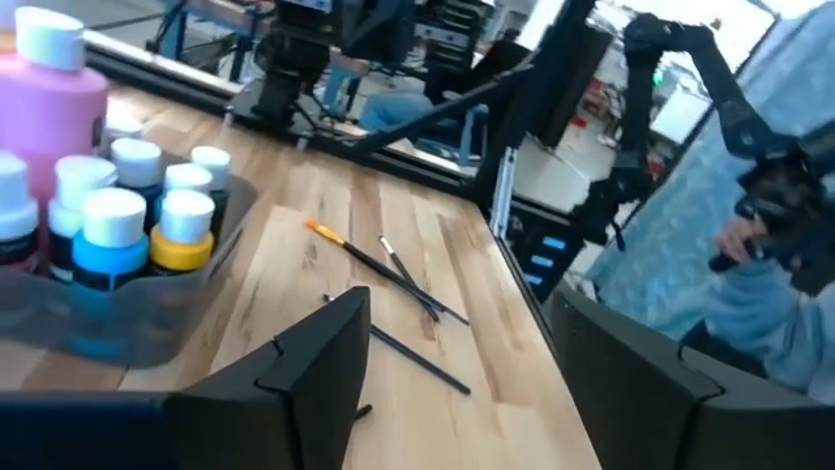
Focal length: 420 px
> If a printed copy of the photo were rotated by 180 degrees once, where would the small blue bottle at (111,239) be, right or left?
Right
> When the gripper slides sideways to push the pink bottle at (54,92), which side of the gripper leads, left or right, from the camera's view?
Left
